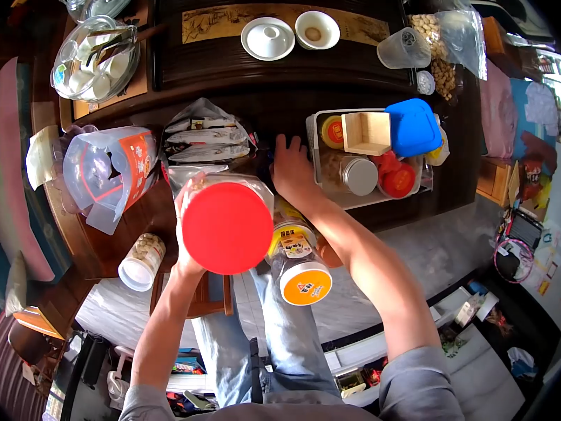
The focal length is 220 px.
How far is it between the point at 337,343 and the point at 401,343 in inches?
85.18

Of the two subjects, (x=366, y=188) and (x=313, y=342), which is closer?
(x=366, y=188)

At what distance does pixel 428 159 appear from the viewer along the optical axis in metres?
0.526

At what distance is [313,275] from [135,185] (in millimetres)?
293

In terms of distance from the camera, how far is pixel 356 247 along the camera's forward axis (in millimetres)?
289

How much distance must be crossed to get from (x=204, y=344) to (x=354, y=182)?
661 mm

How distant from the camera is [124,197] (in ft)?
0.773

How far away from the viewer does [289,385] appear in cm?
42.1

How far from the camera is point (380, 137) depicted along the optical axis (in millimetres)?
379

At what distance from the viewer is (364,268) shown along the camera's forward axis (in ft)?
0.916

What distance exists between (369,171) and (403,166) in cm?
15.5

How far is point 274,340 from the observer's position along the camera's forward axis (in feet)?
1.839

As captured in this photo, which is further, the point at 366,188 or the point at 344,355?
the point at 344,355

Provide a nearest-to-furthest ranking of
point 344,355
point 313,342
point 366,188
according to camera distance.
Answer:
1. point 366,188
2. point 313,342
3. point 344,355

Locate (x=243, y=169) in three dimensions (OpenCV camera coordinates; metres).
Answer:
(-0.070, -0.078, 0.403)

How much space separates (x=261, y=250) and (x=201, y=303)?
1.820 feet

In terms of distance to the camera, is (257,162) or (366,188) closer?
(366,188)

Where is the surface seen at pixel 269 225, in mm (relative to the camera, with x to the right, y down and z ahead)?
(-11, 15, 208)

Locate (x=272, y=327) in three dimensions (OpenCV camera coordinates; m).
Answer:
(-0.021, 0.354, 0.589)

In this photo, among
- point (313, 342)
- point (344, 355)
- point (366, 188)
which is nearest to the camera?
point (366, 188)

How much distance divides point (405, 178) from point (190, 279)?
48.3cm

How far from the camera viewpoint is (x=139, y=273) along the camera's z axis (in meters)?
0.433

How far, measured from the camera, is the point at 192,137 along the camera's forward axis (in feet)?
1.229
